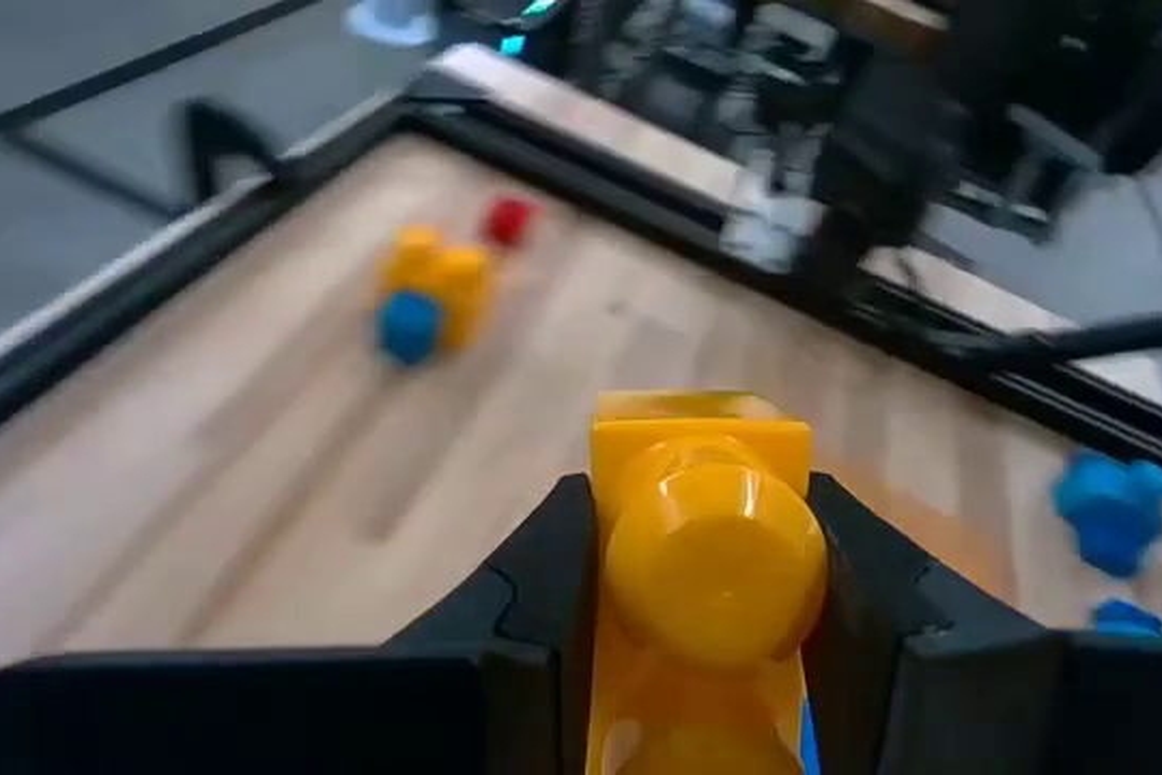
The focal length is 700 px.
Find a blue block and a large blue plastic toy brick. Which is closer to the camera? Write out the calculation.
Blue block: at (412, 313), depth ≈ 40.3 cm
Large blue plastic toy brick: at (1111, 491), depth ≈ 46.5 cm
Compare the depths: 40.3 < 46.5
Answer: blue block
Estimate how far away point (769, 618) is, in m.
0.079
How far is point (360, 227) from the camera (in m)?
0.483
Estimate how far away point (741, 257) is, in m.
0.561
